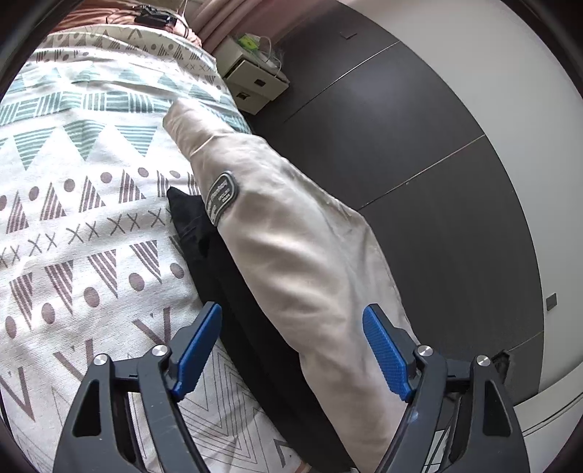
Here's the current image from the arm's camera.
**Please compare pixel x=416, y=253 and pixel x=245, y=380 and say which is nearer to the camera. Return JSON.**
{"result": "pixel x=245, y=380"}

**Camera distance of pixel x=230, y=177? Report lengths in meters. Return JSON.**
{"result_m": 0.150}

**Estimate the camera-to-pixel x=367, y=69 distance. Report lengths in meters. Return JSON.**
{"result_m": 0.895}

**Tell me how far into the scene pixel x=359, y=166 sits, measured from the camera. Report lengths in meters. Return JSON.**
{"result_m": 1.060}

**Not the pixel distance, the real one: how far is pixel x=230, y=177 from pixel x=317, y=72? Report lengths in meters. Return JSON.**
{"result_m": 1.361}

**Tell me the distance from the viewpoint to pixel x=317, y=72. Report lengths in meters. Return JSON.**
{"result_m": 1.044}

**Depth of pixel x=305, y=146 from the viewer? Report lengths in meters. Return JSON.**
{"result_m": 1.194}

